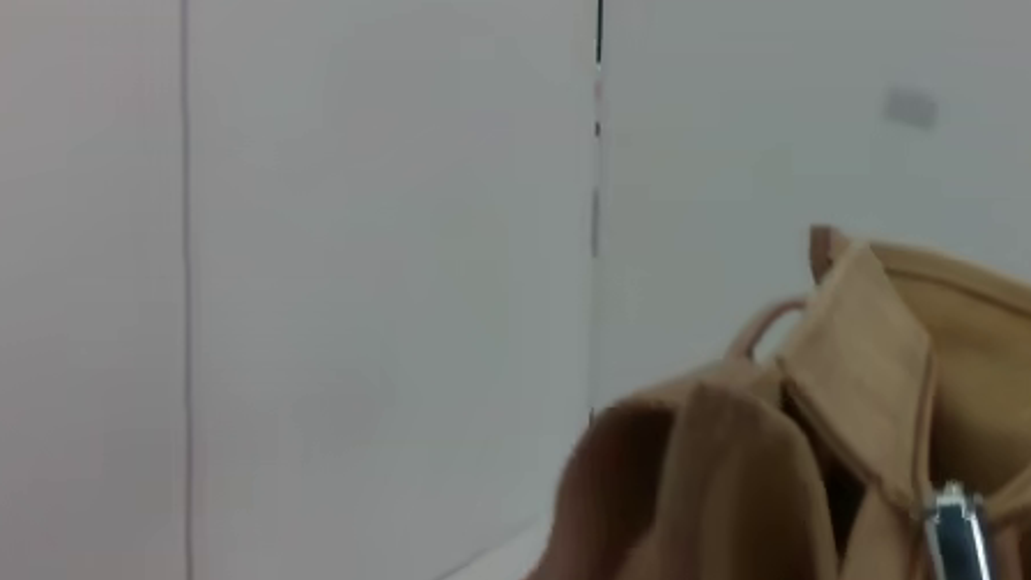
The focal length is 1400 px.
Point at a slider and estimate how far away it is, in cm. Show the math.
Pixel: (956, 569)
Edges: (932, 571), (990, 559)
Apparent span = √((990 − 932)² + (571 − 559)²) = 59 px
Real span ≈ 1.0 cm
Depth = focal length × real span / apparent span = 1400 × 1.0 / 59 = 23.7 cm
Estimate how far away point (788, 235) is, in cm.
91.6
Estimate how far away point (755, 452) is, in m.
0.238
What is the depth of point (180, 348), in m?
0.602
